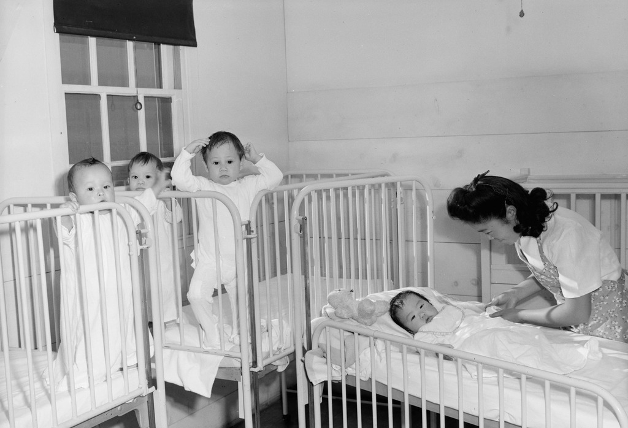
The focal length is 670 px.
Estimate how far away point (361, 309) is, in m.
2.318
